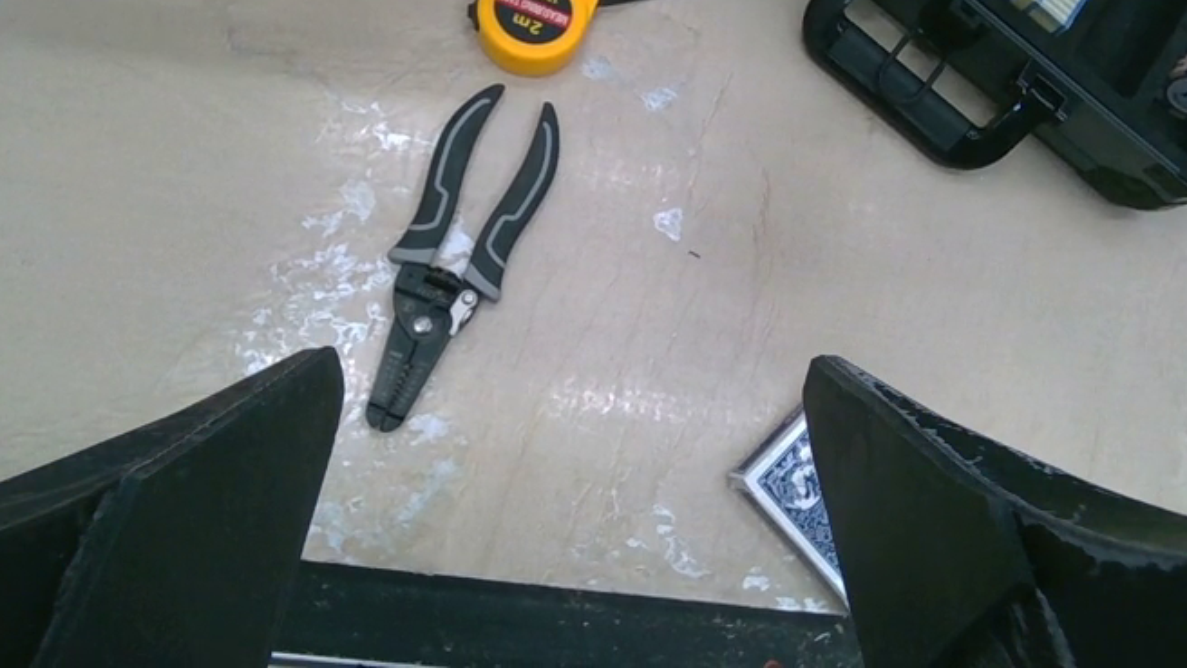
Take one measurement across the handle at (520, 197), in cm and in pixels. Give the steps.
Real size ≈ 9.6 cm
Opposite edges: (478, 290), (557, 119)
Size in pixels = √((557 − 478)² + (290 − 119)²) = 188 px
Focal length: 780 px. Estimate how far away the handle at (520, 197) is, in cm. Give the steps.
Distance = focal length × real size / size in pixels = 780 × 9.6 / 188 = 39.8 cm
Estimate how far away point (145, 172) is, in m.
0.362
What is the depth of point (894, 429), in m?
0.103
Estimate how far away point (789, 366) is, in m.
0.400
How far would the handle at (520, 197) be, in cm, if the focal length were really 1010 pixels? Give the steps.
Distance = focal length × real size / size in pixels = 1010 × 9.6 / 188 = 51.6 cm
